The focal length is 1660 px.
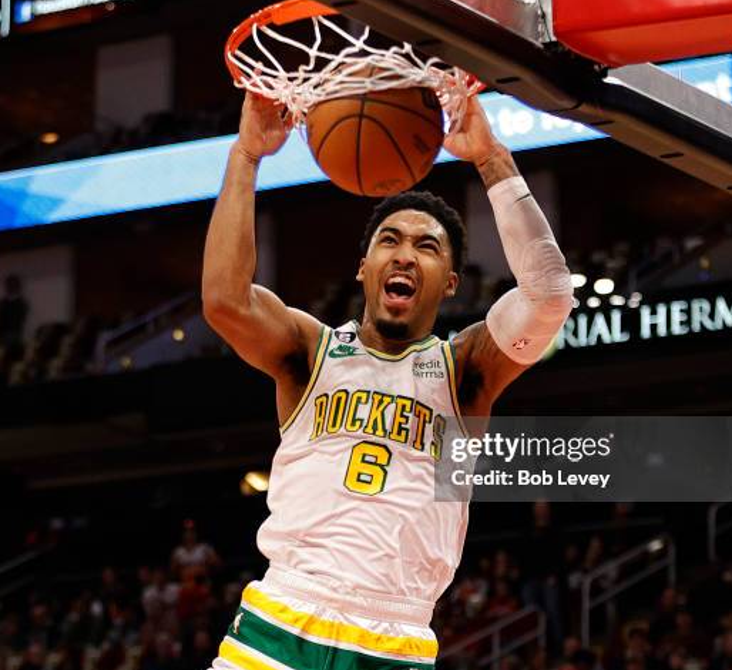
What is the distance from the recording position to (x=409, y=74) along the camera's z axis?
185 inches

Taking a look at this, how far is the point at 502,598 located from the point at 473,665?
1.06m

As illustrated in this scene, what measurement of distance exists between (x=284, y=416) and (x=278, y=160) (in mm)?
14149

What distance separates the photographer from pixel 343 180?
15.7 feet

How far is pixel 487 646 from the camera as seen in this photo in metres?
14.1

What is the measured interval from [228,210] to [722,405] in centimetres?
1526

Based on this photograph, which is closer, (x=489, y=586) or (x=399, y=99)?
(x=399, y=99)

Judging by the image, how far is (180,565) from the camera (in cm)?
1736

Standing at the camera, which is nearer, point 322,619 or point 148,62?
point 322,619

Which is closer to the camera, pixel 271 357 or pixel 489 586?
pixel 271 357

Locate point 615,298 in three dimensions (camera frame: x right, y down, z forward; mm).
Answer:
(2557, -372, 17029)

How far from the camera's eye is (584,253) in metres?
21.3

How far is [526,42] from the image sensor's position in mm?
4323

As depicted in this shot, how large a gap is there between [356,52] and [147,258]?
2015cm

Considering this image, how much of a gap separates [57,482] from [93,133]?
577 cm

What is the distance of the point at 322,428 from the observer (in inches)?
182

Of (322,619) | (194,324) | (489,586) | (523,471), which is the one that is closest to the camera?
(322,619)

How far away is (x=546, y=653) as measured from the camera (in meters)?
14.0

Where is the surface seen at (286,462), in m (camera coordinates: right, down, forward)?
(-0.22, 0.36, 4.65)

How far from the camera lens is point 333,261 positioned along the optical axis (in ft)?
81.3

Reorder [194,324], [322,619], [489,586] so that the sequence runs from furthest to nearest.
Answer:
[194,324]
[489,586]
[322,619]

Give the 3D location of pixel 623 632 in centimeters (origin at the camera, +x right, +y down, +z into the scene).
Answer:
(208, 240, 1349)

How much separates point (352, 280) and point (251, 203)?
1713 cm
